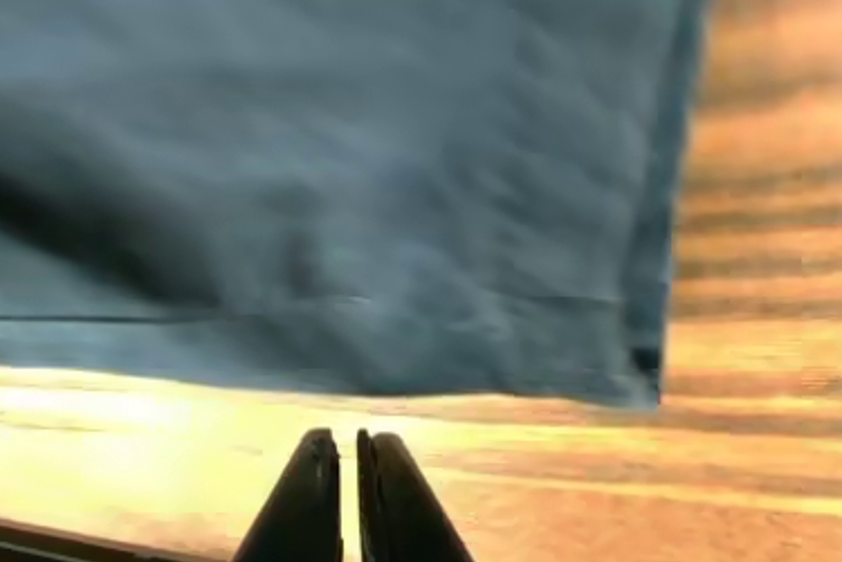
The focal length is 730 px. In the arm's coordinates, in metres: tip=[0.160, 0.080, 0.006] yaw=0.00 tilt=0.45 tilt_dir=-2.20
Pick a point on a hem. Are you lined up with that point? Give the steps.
Hem: at (416, 351)
Spot straight below the gripper: (401, 335)
Gap right in the picture ≈ 0.002 m
Gap up in the picture ≈ -0.003 m
Picture right, in the arm's axes = (cos(yaw), sin(yaw)) = (cos(0.00), sin(0.00)) = (1.000, 0.000)
Picture up, in the arm's axes = (-sin(yaw), cos(yaw)) = (0.000, 1.000)
Move = gap right * picture right + gap up * picture up = 0.002 * (1.000, 0.000) + (-0.003) * (0.000, 1.000) = (0.002, -0.003) m
Goal = tip + move = (0.160, 0.080) + (0.002, -0.003) = (0.162, 0.077) m
Distance to move = sqrt(0.002^2 + (-0.003)^2) = 0.004 m
Lined up (within 0.02 m)? 0.004 < 0.02, so yes
